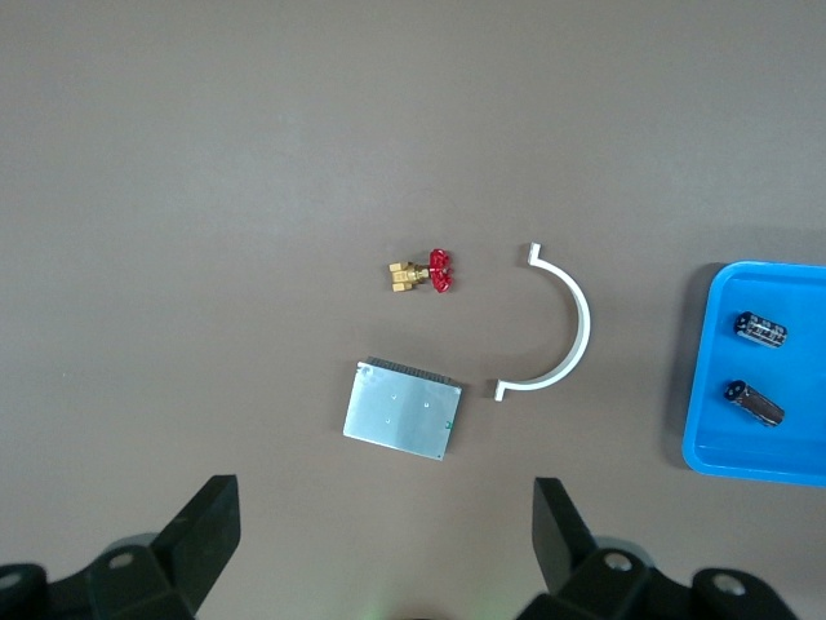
To slide the red valve at x=440, y=258 away from the dark electrolytic capacitor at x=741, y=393, which way should I push it, right or left, from the camera's view?
left
If the photo were read like a map with north at the top, which of the white C-shaped clamp or the red valve at x=440, y=258 would be further north?
the red valve
If the dark electrolytic capacitor started tipping sideways toward the white C-shaped clamp, which side of the dark electrolytic capacitor, right or left as the camera sees it, would need a brace?
left
